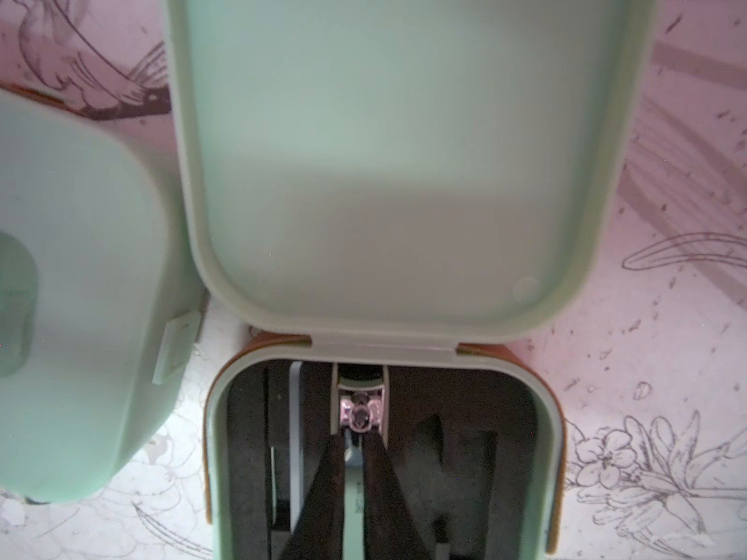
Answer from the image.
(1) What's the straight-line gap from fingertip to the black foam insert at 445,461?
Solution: 3 centimeters.
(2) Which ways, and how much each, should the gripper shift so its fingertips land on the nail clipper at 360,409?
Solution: Right: 0 centimeters, up: 1 centimeter, forward: 1 centimeter.
